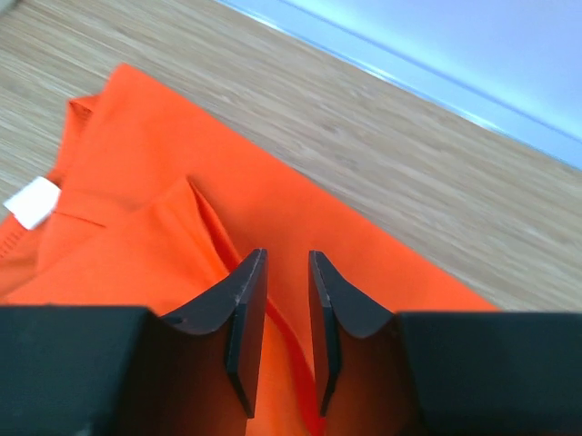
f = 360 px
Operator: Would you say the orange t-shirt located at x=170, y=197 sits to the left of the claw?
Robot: yes
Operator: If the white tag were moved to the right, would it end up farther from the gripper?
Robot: no
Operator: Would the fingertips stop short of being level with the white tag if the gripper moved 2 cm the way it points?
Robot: yes
